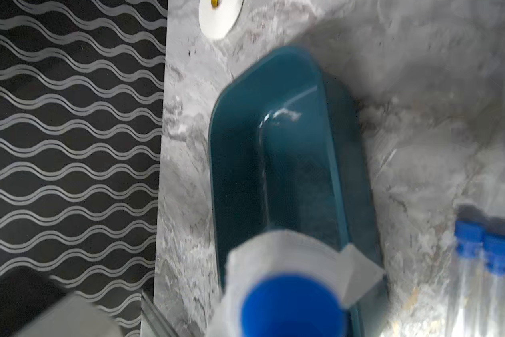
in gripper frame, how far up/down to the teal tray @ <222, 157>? down 4.1 centimetres
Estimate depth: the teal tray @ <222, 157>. ~29.5 centimetres
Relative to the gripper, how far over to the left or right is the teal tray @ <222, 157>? left 7.1 centimetres
